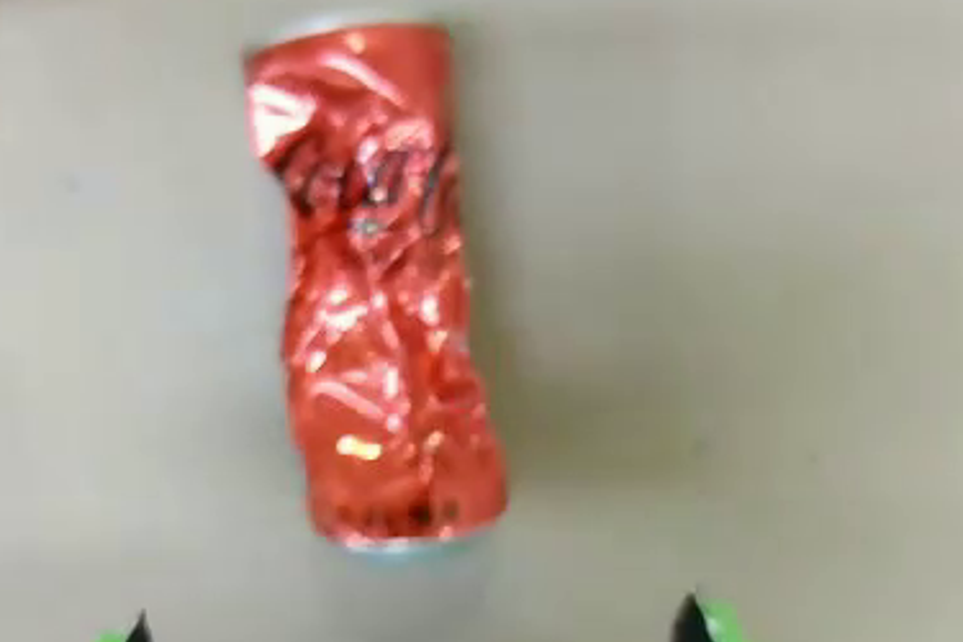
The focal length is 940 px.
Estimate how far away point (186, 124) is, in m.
0.25
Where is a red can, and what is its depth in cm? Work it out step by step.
Pixel: (373, 322)
Opposite edges: (340, 27), (409, 542)
Size in the image = √((409 − 340)² + (542 − 27)²) = 520 px
True size ≈ 11.8 cm
Distance = focal length × true size / size in the image = 940 × 11.8 / 520 = 21.3 cm
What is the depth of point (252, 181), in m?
0.26
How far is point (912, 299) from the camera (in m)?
0.24
